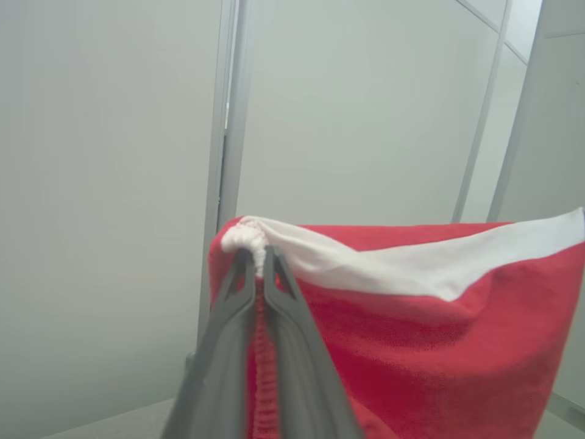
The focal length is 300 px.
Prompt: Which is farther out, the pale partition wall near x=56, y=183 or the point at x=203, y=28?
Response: The point at x=203, y=28.

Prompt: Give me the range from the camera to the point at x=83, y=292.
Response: Approximately 502 millimeters.

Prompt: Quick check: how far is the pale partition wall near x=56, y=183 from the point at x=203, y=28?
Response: Approximately 376 millimeters.

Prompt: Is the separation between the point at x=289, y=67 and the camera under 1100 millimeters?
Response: Yes.

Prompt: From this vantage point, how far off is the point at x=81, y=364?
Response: Approximately 521 millimeters.

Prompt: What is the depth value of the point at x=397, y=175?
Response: Approximately 1012 millimeters.

